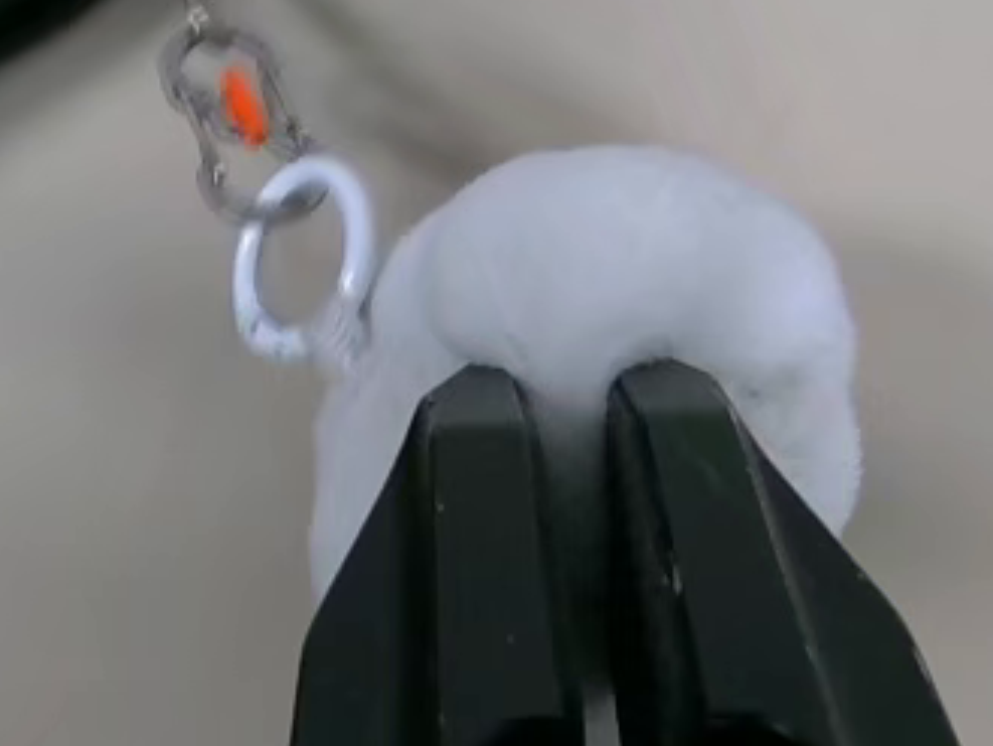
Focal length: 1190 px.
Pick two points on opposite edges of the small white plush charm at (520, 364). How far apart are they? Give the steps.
True size ≈ 4.6 cm
Edges: (328, 390), (851, 321)
Size in the image = √((851 - 328)² + (390 - 321)²) = 528 px
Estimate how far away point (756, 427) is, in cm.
9.3
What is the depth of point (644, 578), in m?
0.070
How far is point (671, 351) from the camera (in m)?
0.089
